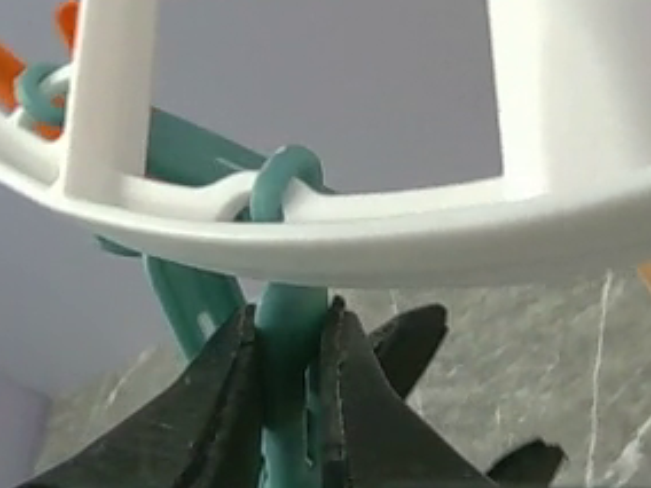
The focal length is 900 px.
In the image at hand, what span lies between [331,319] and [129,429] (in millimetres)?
46

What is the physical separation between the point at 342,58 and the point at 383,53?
32 mm

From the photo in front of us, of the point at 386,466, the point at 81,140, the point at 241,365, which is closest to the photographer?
the point at 386,466

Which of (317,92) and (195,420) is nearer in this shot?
(195,420)

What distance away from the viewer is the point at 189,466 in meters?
0.084

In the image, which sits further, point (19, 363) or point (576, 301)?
point (19, 363)

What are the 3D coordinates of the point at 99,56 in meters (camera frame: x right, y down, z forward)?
(-0.039, -0.032, 0.153)

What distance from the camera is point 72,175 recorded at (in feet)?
0.472

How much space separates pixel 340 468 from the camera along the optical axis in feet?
0.274

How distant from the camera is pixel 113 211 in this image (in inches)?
5.29

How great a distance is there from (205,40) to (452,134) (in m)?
0.212

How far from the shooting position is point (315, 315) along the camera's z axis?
0.133 metres

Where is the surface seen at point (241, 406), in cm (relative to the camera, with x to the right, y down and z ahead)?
(-1.0, 1.9, 10.5)

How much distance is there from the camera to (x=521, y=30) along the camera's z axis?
0.105 m

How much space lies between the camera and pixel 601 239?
10.2 cm

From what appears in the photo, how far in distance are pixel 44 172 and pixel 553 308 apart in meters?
0.540

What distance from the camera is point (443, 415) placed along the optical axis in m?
0.670

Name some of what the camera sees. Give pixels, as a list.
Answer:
- teal clothespin (289, 431)
- hanger (537, 234)
